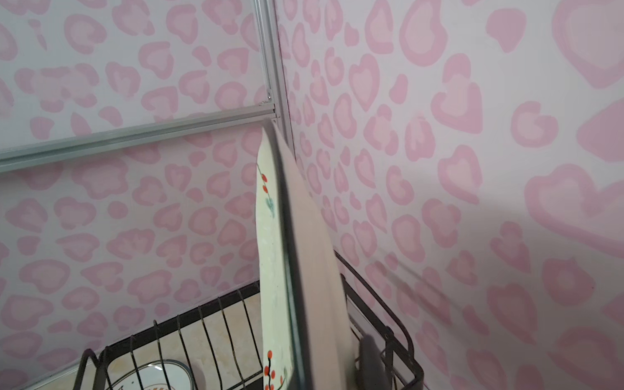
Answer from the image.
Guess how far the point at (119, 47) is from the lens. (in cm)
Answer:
54.0 cm
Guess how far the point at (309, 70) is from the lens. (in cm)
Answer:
55.2 cm
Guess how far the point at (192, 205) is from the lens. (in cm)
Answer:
69.0 cm
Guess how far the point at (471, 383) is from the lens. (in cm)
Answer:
38.3 cm
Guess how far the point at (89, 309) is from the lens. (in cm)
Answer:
65.9 cm
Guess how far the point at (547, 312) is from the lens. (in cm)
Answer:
26.5 cm
